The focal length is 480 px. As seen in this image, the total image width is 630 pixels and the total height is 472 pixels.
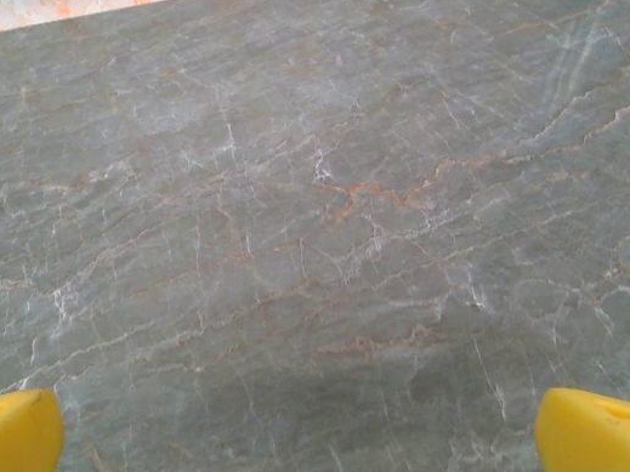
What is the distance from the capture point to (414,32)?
1.080 feet

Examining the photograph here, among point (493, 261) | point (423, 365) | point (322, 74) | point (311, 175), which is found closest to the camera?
point (423, 365)

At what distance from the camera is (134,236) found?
239mm

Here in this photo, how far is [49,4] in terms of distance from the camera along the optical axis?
0.412 m

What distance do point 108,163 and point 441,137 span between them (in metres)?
0.192

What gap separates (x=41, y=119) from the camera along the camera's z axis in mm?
313

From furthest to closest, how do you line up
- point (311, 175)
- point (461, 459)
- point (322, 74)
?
point (322, 74), point (311, 175), point (461, 459)

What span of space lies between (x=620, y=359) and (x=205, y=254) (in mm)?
176

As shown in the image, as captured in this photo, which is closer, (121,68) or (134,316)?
(134,316)

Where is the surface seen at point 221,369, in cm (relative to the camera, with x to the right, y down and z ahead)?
(-3.8, 5.4, 18.9)

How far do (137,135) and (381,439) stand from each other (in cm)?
22.6

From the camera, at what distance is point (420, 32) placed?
0.328 metres

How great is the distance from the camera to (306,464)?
16.5 centimetres

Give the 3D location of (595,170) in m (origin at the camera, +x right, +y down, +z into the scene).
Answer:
(0.136, -0.032, 0.234)

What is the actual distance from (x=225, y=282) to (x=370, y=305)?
0.218ft

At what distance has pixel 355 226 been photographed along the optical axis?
22.8 centimetres

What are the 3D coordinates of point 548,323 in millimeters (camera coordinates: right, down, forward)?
(91, 34, 188)

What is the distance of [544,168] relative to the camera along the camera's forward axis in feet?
0.781

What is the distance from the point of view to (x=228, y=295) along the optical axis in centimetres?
21.1

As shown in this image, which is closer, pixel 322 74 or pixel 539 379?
pixel 539 379

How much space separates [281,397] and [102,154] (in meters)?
0.190

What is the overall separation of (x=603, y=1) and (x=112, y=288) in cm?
36.1

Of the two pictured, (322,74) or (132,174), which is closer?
(132,174)
